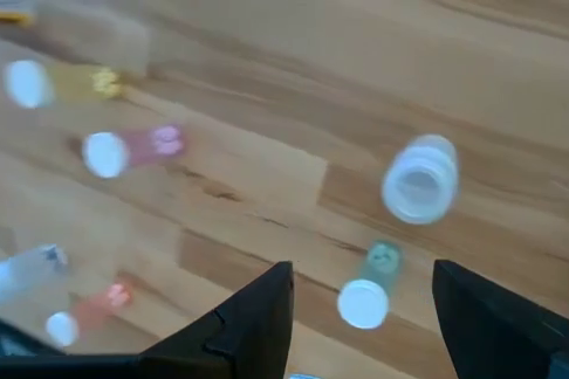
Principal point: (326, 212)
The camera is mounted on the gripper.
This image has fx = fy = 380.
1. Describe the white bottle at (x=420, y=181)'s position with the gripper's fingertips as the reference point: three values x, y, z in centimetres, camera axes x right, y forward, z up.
(2.8, 6.2, 3.2)
